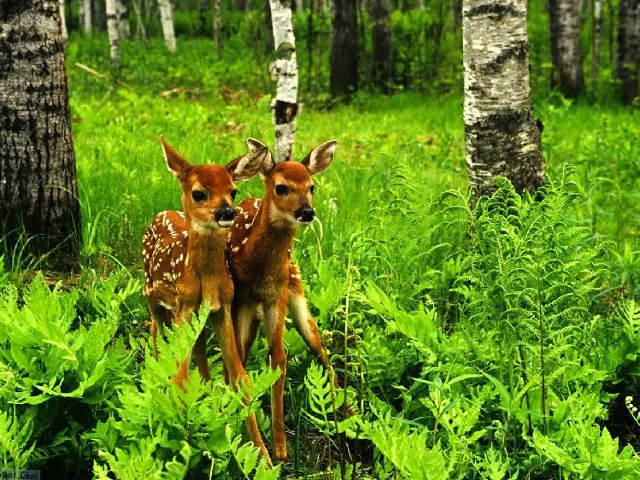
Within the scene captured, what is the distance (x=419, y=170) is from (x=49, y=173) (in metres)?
2.62

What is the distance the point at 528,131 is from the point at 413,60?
25880 millimetres

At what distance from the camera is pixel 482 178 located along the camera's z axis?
35.7 feet

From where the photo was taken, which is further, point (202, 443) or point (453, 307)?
point (453, 307)

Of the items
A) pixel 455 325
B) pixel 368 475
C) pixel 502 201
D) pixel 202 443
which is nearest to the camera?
pixel 202 443

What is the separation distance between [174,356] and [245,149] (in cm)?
1285

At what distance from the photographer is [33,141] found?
10174mm

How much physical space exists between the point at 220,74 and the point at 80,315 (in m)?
29.5

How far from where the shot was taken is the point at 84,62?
40.9 meters

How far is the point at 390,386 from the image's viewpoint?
7428mm

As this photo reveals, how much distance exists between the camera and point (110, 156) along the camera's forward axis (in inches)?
564

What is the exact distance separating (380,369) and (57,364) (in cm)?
178

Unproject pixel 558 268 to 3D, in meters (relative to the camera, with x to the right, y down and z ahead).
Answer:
(1.04, 0.13, 6.70)

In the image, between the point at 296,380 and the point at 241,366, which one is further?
the point at 296,380

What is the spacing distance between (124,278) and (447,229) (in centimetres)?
250

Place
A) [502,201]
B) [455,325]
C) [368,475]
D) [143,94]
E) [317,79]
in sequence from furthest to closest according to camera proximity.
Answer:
[317,79], [143,94], [502,201], [455,325], [368,475]

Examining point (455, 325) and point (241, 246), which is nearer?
point (241, 246)

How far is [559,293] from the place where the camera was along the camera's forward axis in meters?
7.56

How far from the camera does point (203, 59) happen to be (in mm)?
45863

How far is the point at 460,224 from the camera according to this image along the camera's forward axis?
1097 centimetres

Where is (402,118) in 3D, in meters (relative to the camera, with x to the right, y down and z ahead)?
(1.44, -2.12, 26.71)

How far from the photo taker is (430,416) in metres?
6.65

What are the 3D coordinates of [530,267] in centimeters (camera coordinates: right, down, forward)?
(90, 12, 658)
